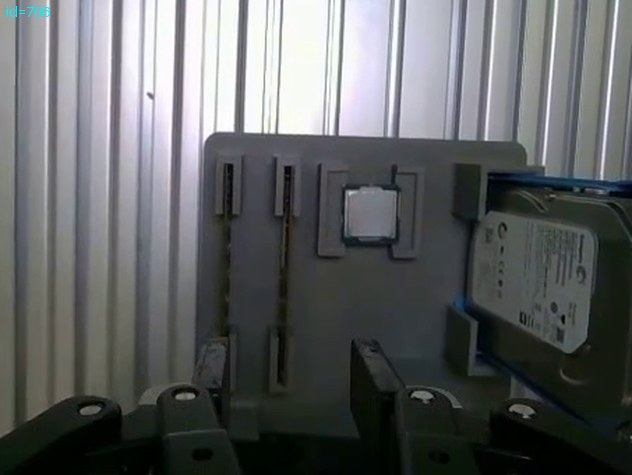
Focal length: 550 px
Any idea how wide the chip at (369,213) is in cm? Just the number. 3.3
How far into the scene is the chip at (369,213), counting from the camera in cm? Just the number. 34.0
